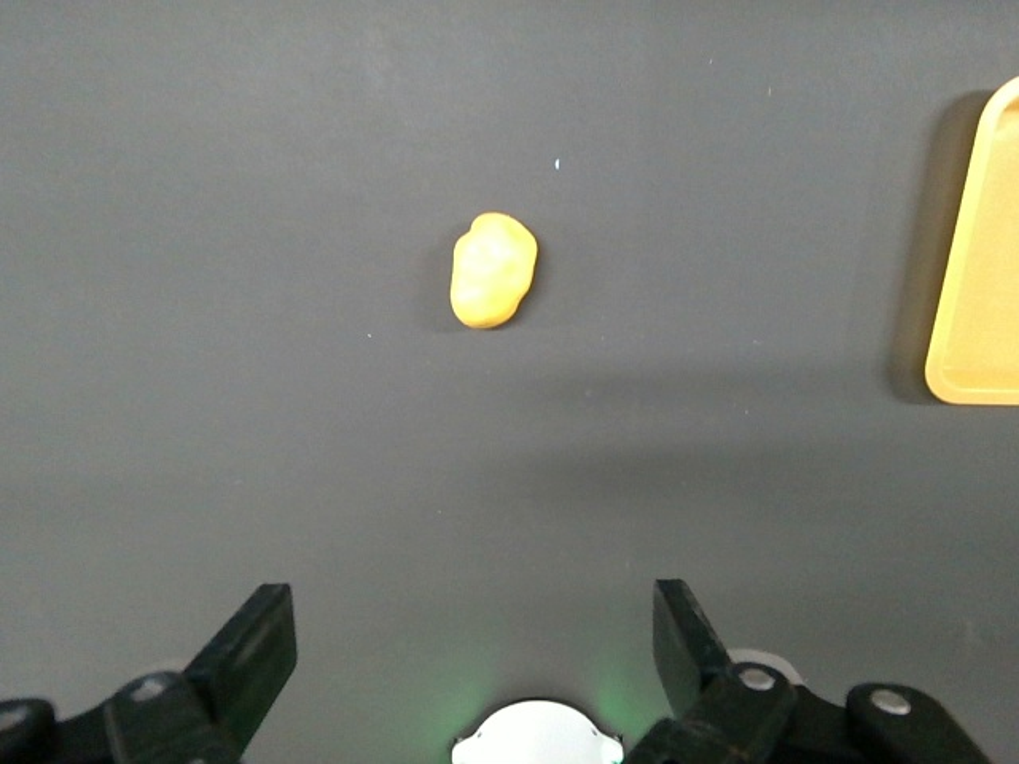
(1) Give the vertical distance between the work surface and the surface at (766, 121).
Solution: ~0.0 inches
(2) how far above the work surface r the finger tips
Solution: ~15.1 inches
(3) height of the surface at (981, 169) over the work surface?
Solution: ~0.8 inches
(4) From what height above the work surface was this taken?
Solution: ~20.7 inches
